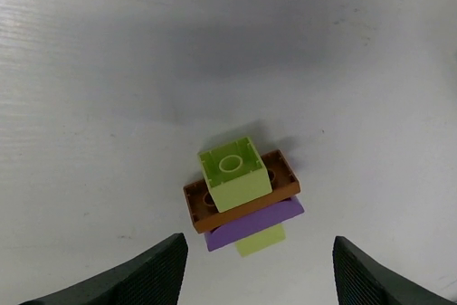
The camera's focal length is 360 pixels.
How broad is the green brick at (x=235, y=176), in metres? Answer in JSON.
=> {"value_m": 0.03}
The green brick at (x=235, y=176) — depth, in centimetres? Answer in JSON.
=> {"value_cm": 19}
